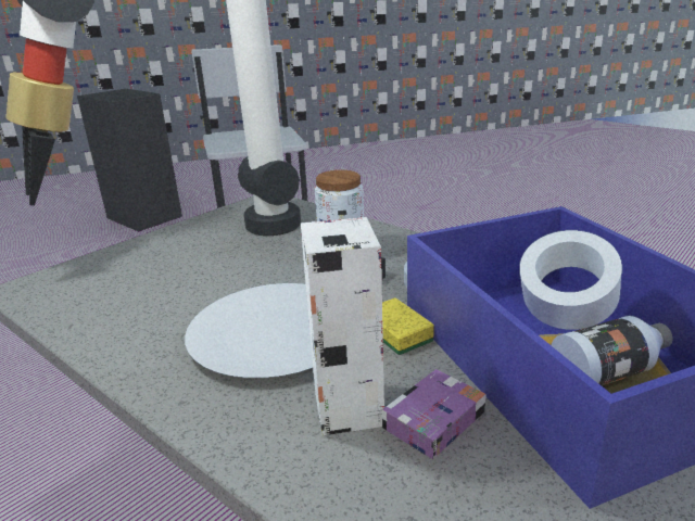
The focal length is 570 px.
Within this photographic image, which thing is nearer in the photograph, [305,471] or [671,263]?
[305,471]

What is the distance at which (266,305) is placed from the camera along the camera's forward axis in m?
0.845

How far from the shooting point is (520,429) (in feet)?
1.919

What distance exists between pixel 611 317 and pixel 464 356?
0.252 meters

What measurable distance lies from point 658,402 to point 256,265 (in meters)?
0.674

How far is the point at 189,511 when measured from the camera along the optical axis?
1.337 meters

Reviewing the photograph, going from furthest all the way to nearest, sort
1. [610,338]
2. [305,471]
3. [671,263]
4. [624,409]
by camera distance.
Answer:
[671,263] → [610,338] → [305,471] → [624,409]

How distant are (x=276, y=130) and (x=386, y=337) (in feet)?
1.609

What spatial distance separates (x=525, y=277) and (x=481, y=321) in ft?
0.272

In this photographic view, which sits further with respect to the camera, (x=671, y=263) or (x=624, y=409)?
(x=671, y=263)

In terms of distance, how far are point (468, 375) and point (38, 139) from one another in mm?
659

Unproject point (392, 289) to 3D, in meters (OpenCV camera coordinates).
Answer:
(0.071, 0.045, 0.884)

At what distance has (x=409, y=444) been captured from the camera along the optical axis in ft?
1.905

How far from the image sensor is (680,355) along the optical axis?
67.6 centimetres

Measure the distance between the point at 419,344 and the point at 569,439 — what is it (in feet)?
0.848

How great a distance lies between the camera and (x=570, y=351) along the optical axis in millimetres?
621

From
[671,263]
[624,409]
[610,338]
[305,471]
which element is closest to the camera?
[624,409]

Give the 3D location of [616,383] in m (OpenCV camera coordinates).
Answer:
(0.312, 0.143, 0.642)

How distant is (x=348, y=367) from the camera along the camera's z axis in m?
0.568

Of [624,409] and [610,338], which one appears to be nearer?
[624,409]

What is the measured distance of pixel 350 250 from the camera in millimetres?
513

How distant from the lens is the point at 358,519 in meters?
0.505

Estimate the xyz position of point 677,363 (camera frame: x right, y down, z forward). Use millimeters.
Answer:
(404, 126, 675)
